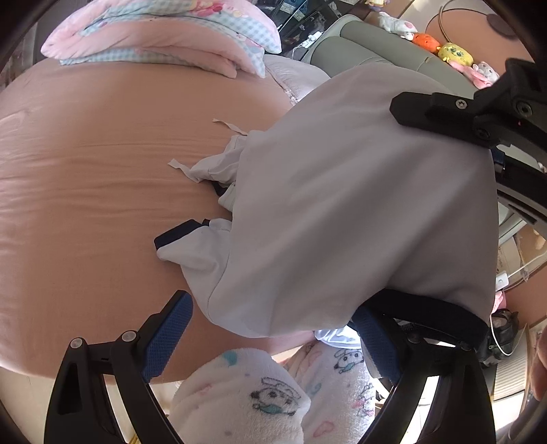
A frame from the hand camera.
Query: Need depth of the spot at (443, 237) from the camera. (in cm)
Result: 6.4 centimeters
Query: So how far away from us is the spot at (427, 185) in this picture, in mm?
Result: 68 millimeters
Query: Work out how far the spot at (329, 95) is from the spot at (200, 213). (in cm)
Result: 21.8 centimeters
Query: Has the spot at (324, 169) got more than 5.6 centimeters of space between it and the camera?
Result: yes
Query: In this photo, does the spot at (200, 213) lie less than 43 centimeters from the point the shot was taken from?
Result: yes
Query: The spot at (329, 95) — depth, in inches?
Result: 4.7 inches
